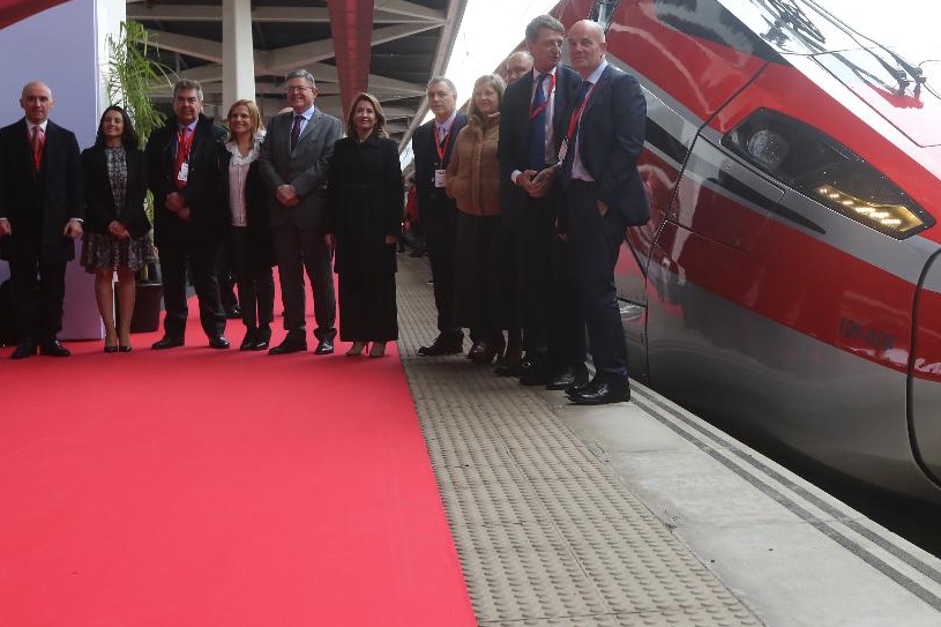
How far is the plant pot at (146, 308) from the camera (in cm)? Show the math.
Edges: (151, 283), (144, 333)
Physical span ≈ 31.9 cm
Span in the image = √((151 − 144)² + (333 − 283)²) = 50 px
Focal length ≈ 1160 px
Depth = focal length × physical span / span in the image = 1160 × 31.9 / 50 = 740.1 cm
